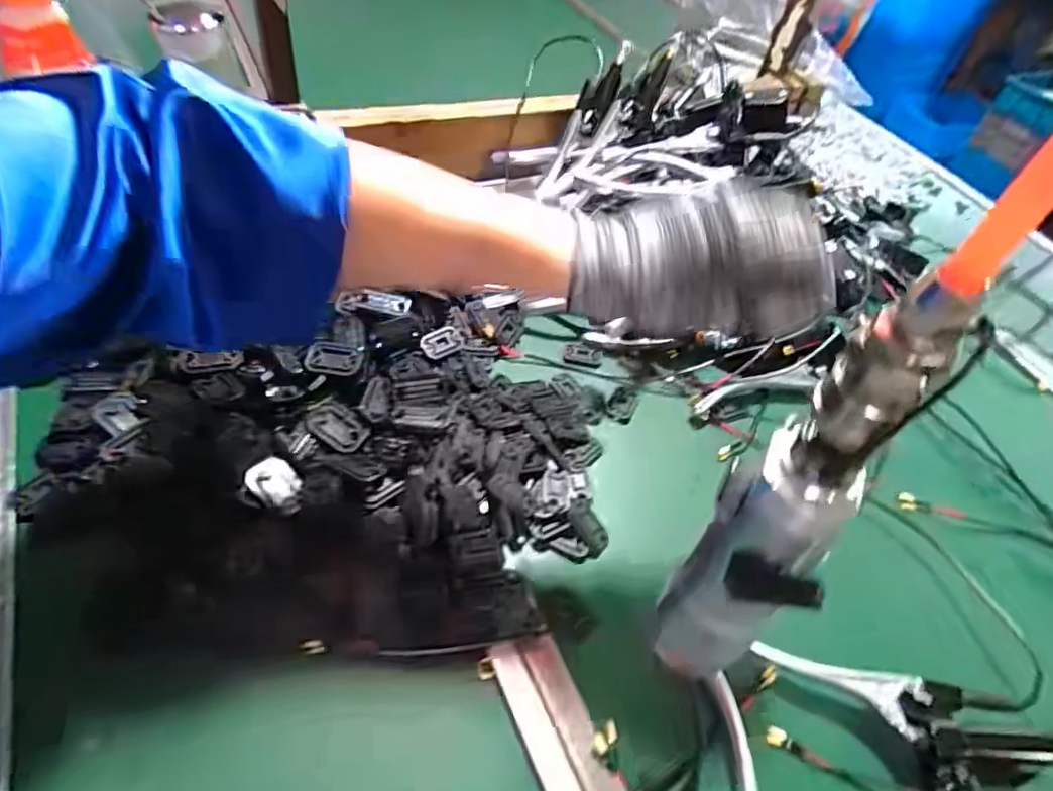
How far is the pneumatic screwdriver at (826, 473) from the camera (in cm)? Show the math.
Edge pixels: (936, 279), (681, 675)
True span across the line of sight ≈ 15.0 cm
Span in the image = sqrt((936 - 681)^2 + (675 - 279)^2) = 471 px
Focal length ≈ 610 px
Depth = focal length * true span / span in the image = 610 * 15.0 / 471 = 19.4 cm
